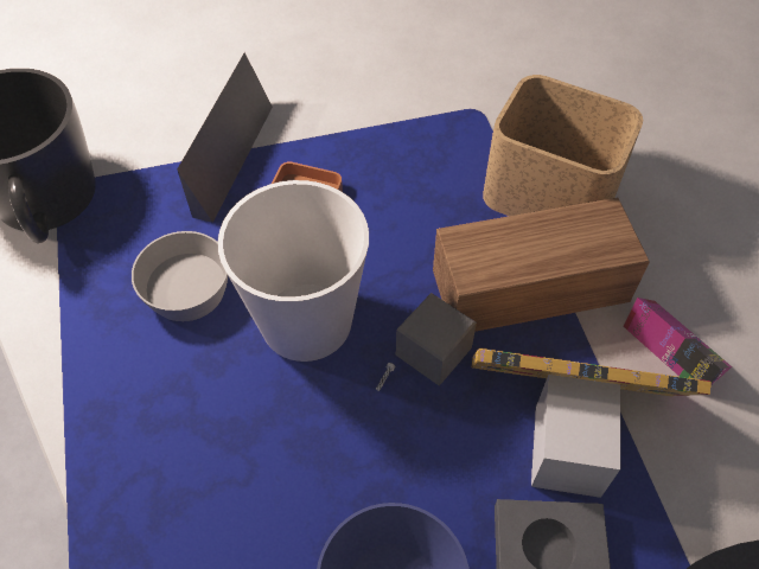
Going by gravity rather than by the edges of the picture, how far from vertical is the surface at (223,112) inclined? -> 17°
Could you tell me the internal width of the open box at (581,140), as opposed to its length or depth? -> 0.068 metres
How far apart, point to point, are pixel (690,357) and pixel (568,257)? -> 0.102 metres
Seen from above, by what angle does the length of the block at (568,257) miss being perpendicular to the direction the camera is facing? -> 12°
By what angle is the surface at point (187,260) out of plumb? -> 89°
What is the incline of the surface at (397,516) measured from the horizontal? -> 68°
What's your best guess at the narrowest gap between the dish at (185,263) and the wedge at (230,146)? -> 0.031 metres
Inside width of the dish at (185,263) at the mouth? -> 0.065 metres
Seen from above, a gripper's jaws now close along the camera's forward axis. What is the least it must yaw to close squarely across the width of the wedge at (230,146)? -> 74°
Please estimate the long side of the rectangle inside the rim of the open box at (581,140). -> 0.088 metres
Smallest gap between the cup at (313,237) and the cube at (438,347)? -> 0.032 metres
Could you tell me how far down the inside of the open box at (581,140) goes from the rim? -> 0.073 metres
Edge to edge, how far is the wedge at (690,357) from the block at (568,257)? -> 0.010 metres
